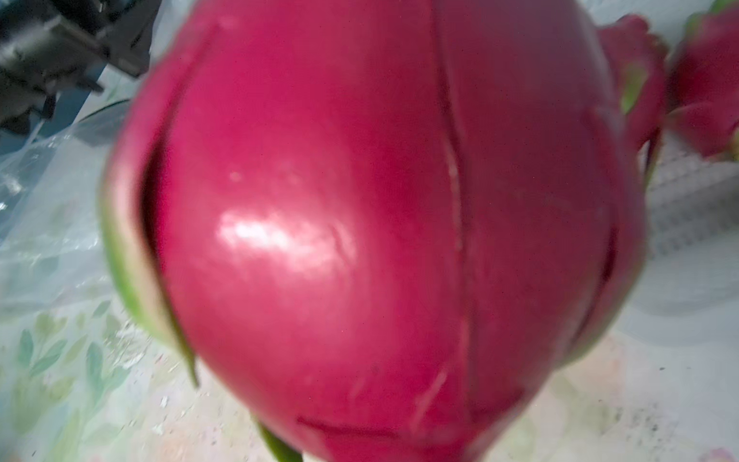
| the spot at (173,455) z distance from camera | 33.5 cm |
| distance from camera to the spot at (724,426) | 21.0 cm |
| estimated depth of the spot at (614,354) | 24.2 cm |
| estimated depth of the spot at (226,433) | 32.4 cm |
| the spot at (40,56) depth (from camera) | 26.8 cm |
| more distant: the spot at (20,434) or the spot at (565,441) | The spot at (20,434) |
